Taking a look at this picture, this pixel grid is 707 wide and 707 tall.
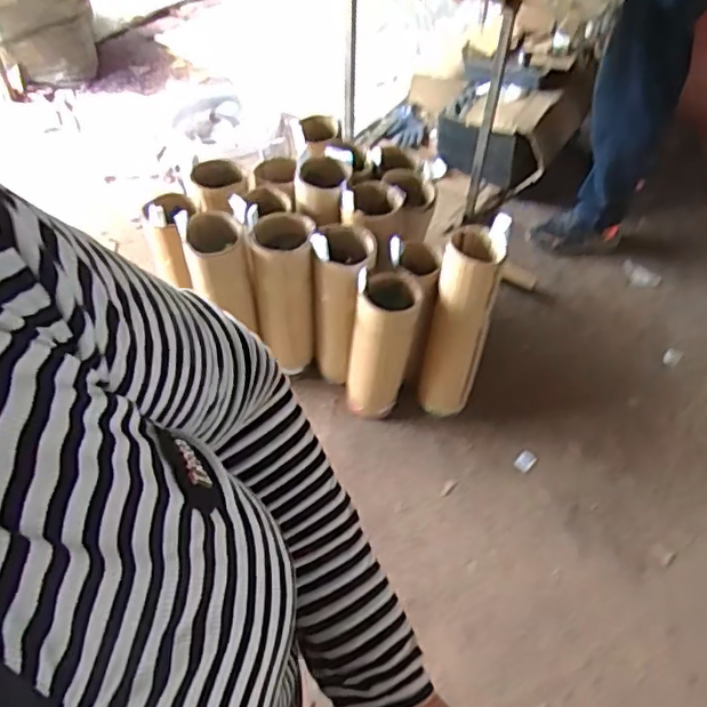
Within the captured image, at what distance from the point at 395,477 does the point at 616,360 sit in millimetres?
697

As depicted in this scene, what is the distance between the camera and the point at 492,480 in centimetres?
153.9

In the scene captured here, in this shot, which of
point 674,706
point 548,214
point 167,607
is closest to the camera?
point 167,607

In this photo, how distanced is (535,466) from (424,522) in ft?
1.043

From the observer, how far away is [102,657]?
0.224 meters

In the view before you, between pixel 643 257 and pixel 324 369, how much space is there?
1077 mm

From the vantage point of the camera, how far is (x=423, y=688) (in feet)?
1.334

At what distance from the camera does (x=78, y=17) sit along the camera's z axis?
7.840 ft

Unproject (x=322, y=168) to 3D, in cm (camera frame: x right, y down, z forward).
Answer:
(-6.4, -41.3, 151.0)

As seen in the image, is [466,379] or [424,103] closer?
[466,379]

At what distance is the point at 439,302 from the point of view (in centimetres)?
141.2

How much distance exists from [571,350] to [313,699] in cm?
139.5

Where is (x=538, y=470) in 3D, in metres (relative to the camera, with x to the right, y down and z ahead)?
(0.456, 0.287, 1.567)

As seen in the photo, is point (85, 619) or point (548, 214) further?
point (548, 214)

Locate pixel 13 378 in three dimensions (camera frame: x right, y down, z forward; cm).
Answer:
(-11.3, 0.9, 23.0)

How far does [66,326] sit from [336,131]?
5.169 ft

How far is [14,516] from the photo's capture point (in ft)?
0.697

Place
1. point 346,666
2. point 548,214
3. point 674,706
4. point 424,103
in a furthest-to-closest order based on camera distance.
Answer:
point 424,103 > point 548,214 > point 674,706 > point 346,666

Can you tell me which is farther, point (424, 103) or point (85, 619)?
point (424, 103)

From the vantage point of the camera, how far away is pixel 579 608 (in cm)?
136.7

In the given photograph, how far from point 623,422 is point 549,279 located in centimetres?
48.7

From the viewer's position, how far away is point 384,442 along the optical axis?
1.622m

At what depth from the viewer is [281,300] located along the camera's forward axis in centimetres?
149.0
